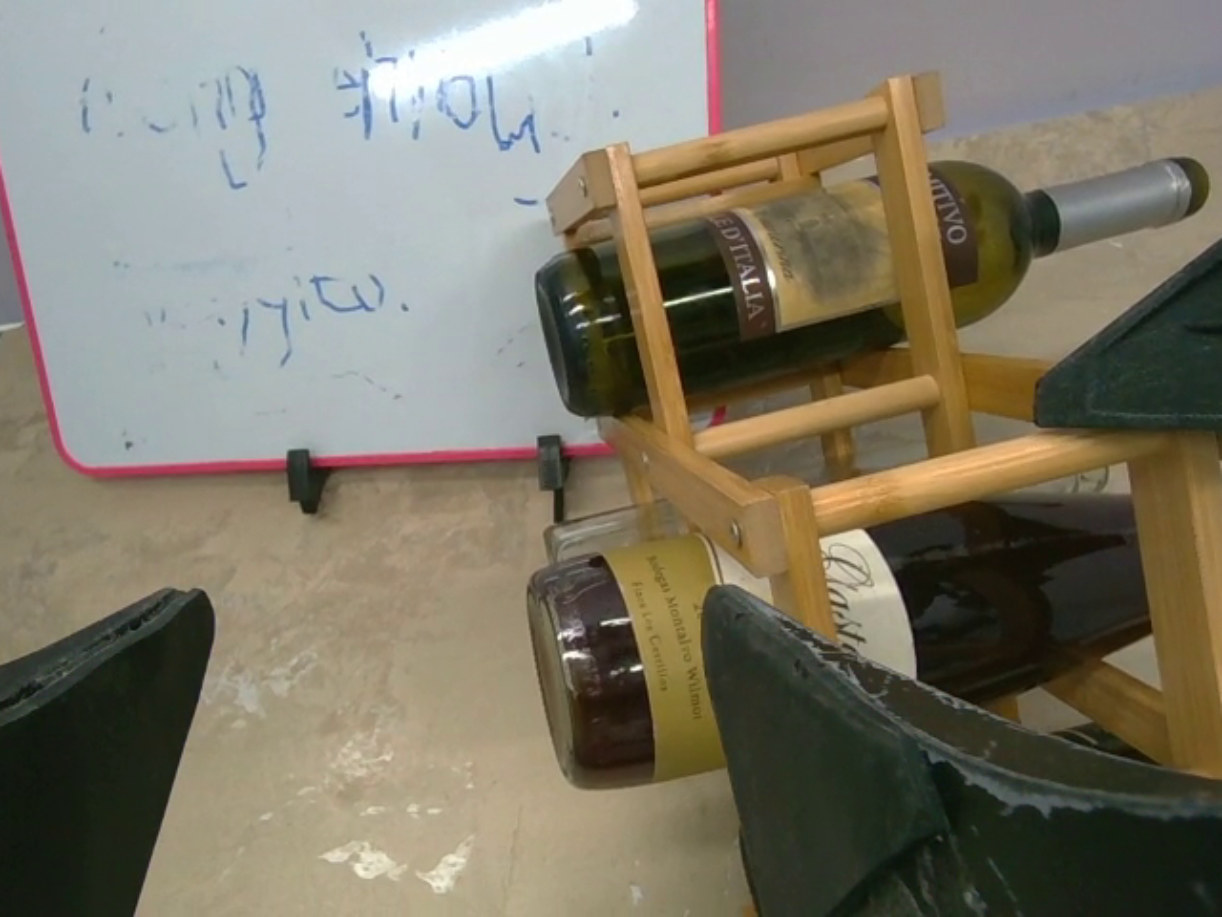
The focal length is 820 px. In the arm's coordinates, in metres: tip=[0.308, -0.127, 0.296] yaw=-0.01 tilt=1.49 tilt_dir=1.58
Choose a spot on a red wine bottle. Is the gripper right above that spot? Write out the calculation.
Red wine bottle: at (986, 587)
Where the gripper would land: (562, 902)
Error right in the picture ≈ 0.145 m
Error up in the picture ≈ 0.053 m
Picture right, in the arm's axes = (cos(yaw), sin(yaw)) = (cos(-0.01), sin(-0.01)) = (1.000, -0.010)
Picture up, in the arm's axes = (-sin(yaw), cos(yaw)) = (0.010, 1.000)
Move = error right × picture right + error up × picture up = 0.145 × (1.000, -0.010) + 0.053 × (0.010, 1.000) = (0.146, 0.052) m
Goal = tip + move = (0.308, -0.127) + (0.146, 0.052) = (0.454, -0.075) m
Distance to move = √(0.146² + 0.052²) = 0.155 m
Lined up (within 0.02 m)? 0.155 ≥ 0.02, so no
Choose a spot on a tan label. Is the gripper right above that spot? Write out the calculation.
Tan label: at (659, 568)
Where the gripper would land: (562, 902)
Error right in the picture ≈ 0.045 m
Error up in the picture ≈ 0.055 m
Picture right, in the arm's axes = (cos(yaw), sin(yaw)) = (cos(-0.01), sin(-0.01)) = (1.000, -0.010)
Picture up, in the arm's axes = (-sin(yaw), cos(yaw)) = (0.010, 1.000)
Move = error right × picture right + error up × picture up = 0.045 × (1.000, -0.010) + 0.055 × (0.010, 1.000) = (0.046, 0.055) m
Goal = tip + move = (0.308, -0.127) + (0.046, 0.055) = (0.354, -0.072) m
Distance to move = √(0.046² + 0.055²) = 0.072 m
Lined up (within 0.02 m)? 0.072 ≥ 0.02, so no
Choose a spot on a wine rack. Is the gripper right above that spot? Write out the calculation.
Wine rack: at (627, 191)
Where the gripper would land: (562, 902)
Error right in the picture ≈ 0.048 m
Error up in the picture ≈ 0.181 m
Picture right, in the arm's axes = (cos(yaw), sin(yaw)) = (cos(-0.01), sin(-0.01)) = (1.000, -0.010)
Picture up, in the arm's axes = (-sin(yaw), cos(yaw)) = (0.010, 1.000)
Move = error right × picture right + error up × picture up = 0.048 × (1.000, -0.010) + 0.181 × (0.010, 1.000) = (0.050, 0.181) m
Goal = tip + move = (0.308, -0.127) + (0.050, 0.181) = (0.358, 0.054) m
Distance to move = √(0.050² + 0.181²) = 0.188 m
Lined up (within 0.02 m)? 0.188 ≥ 0.02, so no
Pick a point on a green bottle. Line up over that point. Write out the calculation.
Green bottle: at (778, 266)
Where the gripper would land: (562, 902)
Error right in the picture ≈ 0.108 m
Error up in the picture ≈ 0.191 m
Picture right, in the arm's axes = (cos(yaw), sin(yaw)) = (cos(-0.01), sin(-0.01)) = (1.000, -0.010)
Picture up, in the arm's axes = (-sin(yaw), cos(yaw)) = (0.010, 1.000)
Move = error right × picture right + error up × picture up = 0.108 × (1.000, -0.010) + 0.191 × (0.010, 1.000) = (0.110, 0.190) m
Goal = tip + move = (0.308, -0.127) + (0.110, 0.190) = (0.418, 0.063) m
Distance to move = √(0.110² + 0.190²) = 0.220 m
Lined up already (within 0.02 m)? 0.220 ≥ 0.02, so no
